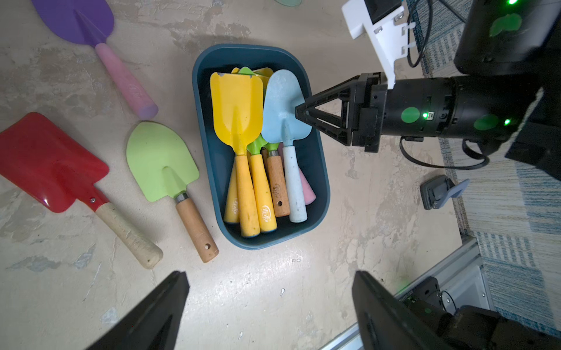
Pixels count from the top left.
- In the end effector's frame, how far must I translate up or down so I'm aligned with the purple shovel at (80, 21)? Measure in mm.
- Up: 133 mm
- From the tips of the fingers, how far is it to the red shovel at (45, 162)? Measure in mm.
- 274 mm
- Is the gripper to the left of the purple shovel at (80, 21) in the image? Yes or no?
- No
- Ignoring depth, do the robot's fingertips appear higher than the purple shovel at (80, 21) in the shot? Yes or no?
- No
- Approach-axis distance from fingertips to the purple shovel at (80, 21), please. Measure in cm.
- 22.8 cm
